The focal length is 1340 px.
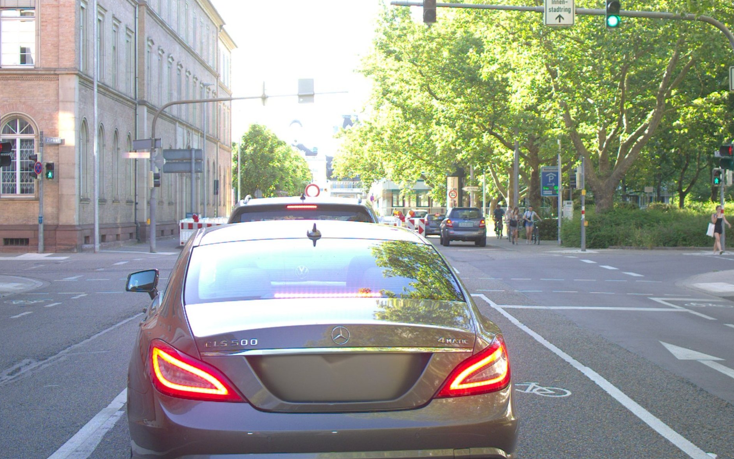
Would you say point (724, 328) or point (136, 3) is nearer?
point (724, 328)

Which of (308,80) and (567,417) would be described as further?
(308,80)

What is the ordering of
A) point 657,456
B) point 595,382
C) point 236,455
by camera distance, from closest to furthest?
1. point 236,455
2. point 657,456
3. point 595,382

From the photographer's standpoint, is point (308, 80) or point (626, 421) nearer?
point (626, 421)

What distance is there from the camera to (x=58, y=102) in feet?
145

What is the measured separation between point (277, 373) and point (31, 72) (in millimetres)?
40359

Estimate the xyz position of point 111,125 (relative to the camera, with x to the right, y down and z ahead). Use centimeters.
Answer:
(-927, -375, 4860)

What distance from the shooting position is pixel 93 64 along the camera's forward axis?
148 feet

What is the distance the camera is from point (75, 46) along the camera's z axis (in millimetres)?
44187

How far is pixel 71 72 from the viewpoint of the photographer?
145 ft

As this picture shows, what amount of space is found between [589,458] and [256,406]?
3.31 meters

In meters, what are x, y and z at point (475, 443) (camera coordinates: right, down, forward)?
(0.46, 0.91, 5.71)

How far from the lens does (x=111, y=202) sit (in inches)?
1763

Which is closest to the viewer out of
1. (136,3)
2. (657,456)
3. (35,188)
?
(657,456)

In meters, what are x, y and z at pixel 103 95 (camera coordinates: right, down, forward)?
(-9.25, -4.67, 46.96)

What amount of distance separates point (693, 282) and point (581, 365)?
1615 centimetres

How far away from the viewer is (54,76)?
44226 mm

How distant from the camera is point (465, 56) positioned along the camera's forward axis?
70.2 m

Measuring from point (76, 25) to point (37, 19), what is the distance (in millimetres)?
1409

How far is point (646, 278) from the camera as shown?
29906 millimetres

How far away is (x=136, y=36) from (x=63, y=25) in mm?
9682

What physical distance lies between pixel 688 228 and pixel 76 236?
2164cm

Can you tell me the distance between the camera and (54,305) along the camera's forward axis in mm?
21536
